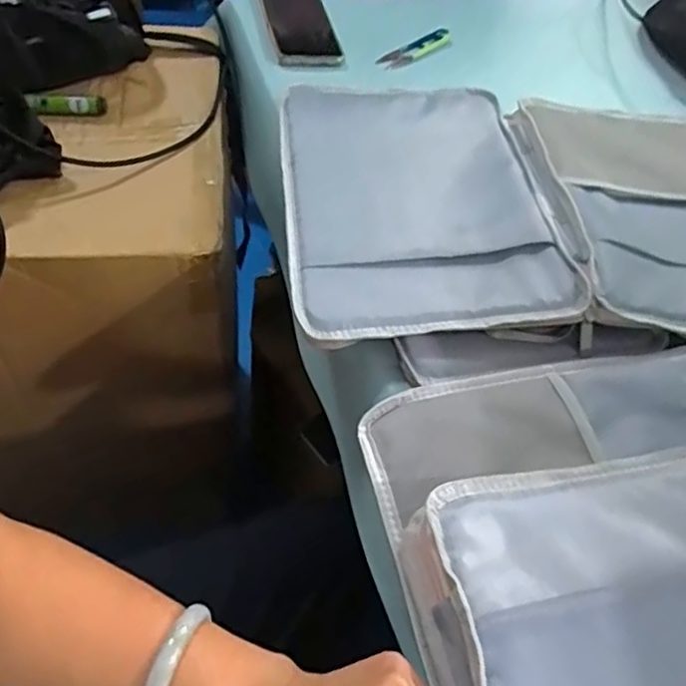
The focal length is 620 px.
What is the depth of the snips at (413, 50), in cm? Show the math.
Edge pixels: (376, 64), (448, 30)
True size ≈ 9.9 cm
Size in the image = √((448 - 376)² + (64 - 30)²) = 80 px
Distance = focal length · true size / size in the image = 620 · 9.9 / 80 = 76.7 cm
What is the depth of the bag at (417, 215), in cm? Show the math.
Edge pixels: (288, 273), (583, 273)
True size ≈ 26.4 cm
Size in the image = 583 - 288 = 295 px
Distance = focal length · true size / size in the image = 620 · 26.4 / 295 = 55.5 cm
